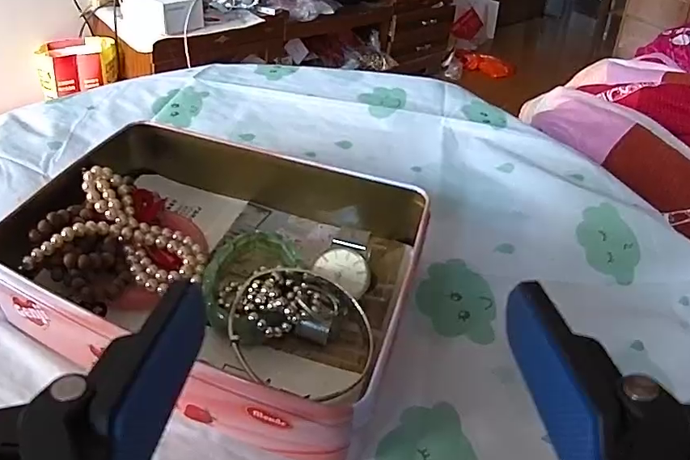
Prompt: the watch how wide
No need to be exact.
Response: Around 25 mm, I'd say.

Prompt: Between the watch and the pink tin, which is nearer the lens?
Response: That's the pink tin.

